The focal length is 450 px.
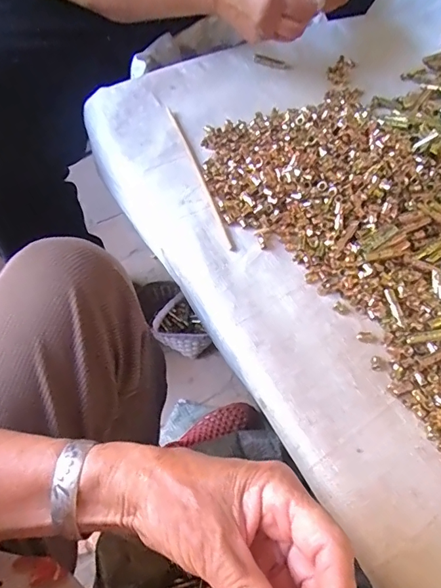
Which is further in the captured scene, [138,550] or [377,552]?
[138,550]

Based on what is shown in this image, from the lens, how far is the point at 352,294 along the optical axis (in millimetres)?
424

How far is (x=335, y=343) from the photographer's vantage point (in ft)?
1.317

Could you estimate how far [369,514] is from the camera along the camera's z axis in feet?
1.076

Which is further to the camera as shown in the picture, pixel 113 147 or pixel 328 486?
pixel 113 147

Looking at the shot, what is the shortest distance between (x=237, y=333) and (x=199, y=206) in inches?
5.86

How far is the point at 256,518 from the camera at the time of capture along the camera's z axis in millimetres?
225

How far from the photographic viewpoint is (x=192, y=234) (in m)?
0.452

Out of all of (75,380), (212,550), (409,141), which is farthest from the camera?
(409,141)

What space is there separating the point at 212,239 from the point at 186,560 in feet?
0.977

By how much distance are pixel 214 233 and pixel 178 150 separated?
0.125m

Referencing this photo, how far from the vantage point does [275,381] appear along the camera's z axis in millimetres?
377

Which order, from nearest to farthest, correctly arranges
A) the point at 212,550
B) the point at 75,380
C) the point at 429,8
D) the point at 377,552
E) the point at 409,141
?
the point at 212,550, the point at 377,552, the point at 75,380, the point at 409,141, the point at 429,8

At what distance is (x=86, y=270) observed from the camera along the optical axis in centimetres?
36.1

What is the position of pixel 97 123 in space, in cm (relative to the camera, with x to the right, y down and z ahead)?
(-14.6, -20.3, 53.6)

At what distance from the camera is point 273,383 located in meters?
0.377

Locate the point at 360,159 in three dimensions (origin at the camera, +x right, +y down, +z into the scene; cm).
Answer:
(14.3, -13.7, 46.0)

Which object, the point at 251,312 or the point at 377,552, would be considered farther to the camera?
the point at 251,312

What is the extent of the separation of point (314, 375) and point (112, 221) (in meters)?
0.740

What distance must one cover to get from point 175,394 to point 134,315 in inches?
17.73

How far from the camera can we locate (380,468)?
0.345 metres

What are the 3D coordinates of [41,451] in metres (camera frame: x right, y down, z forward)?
(-0.106, 0.094, 0.267)

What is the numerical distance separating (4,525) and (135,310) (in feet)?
0.619
